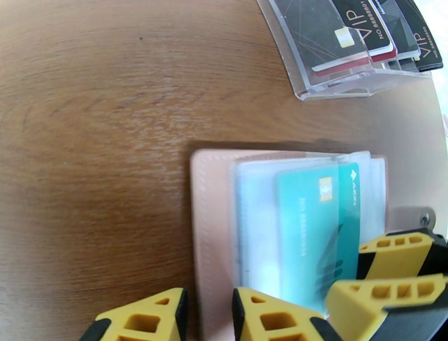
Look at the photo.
[request] Suppose the lens faces north horizontally: is the teal credit card at (318, 199) more to the west or east of the image centre?
A: east
B: west
[reply] A
[request] A caption banner slides in from one edge of the photo. From which edge, bottom or top, must it come to cover the teal credit card at (318, 199) before the black card at (358, 14)?
A: top
B: bottom
[reply] B
[request] If each object's y is its pixel distance from the top edge of the image, which is farther from zero, the teal credit card at (318, 199) or the black card at (358, 14)?
A: the black card
B: the teal credit card
[reply] B
[request] After a top-bottom mirror of this image, would the teal credit card at (318, 199) sit in the left or right half?
A: right
B: left
[reply] A
[request] Drag the black card at (358, 14) horizontally toward the nearest side edge of the frame. Which of its sides is at the back, left or right?
A: left
B: right
[reply] A
